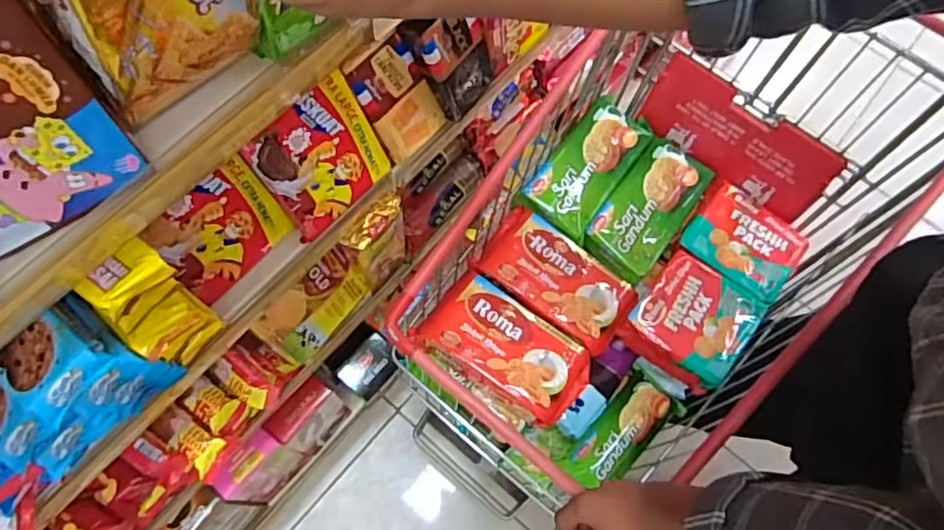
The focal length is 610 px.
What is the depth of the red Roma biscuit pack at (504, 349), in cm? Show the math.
Opposite edges: (440, 304), (577, 399)
Real size ≈ 20.0 cm
Size in pixels = √((577 − 440)² + (399 − 304)²) = 167 px
Depth = focal length × real size / size in pixels = 610 × 20.0 / 167 = 73.1 cm
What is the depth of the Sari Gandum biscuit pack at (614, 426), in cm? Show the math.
Opposite edges: (662, 386), (575, 481)
Real size ≈ 15.9 cm
Size in pixels = √((662 − 575)² + (481 − 386)²) = 129 px
Depth = focal length × real size / size in pixels = 610 × 15.9 / 129 = 75.2 cm
